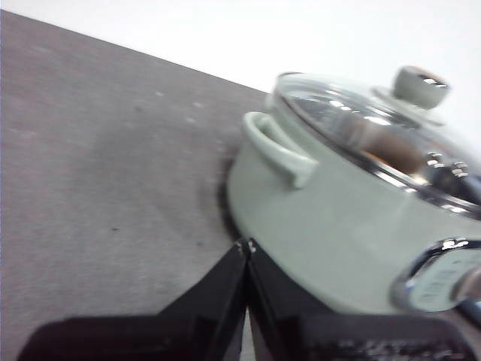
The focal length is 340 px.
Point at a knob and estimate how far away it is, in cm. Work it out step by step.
Pixel: (418, 86)
Opposite edges: (415, 104), (427, 72)
Span in pixels = sqrt((427 - 415)^2 + (104 - 72)^2) = 34 px
Real span: about 2.8 cm
Depth = focal length * real span / span in pixels = 340 * 2.8 / 34 = 28.0 cm
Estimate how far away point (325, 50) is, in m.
0.805
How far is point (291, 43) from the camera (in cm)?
78.1
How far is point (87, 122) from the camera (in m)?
0.401
